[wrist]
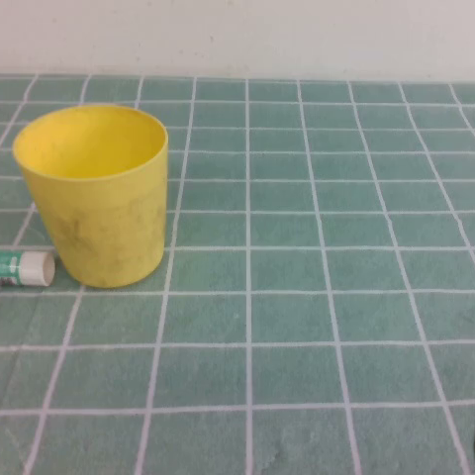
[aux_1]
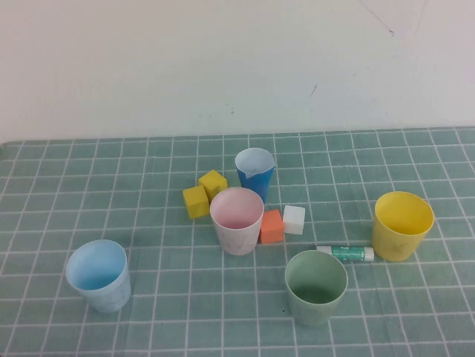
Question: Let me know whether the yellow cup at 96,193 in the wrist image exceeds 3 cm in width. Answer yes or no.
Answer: Yes.

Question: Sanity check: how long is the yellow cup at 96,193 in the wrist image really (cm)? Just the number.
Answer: 10.6

